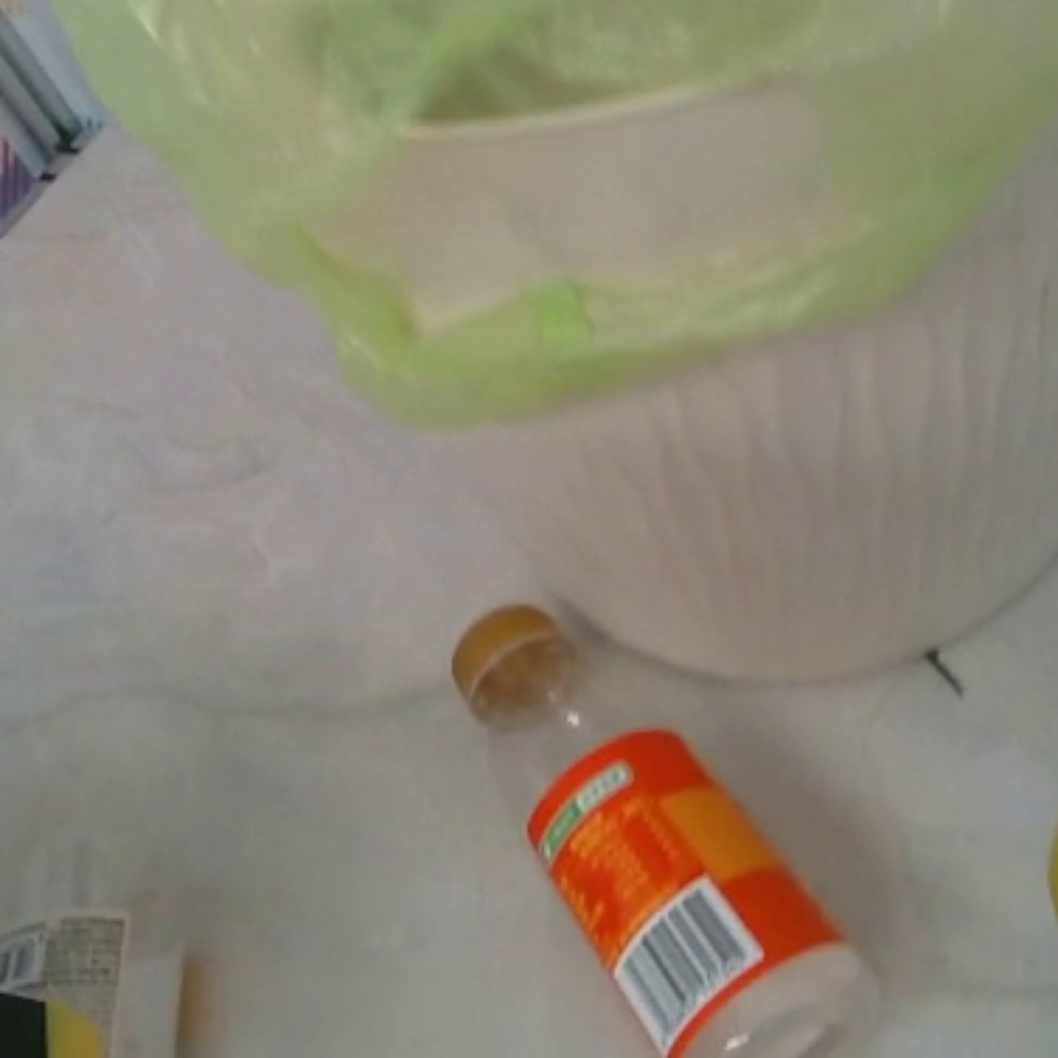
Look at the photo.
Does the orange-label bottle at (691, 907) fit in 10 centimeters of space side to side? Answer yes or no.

yes

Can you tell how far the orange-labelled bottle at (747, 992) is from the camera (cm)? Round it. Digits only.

26

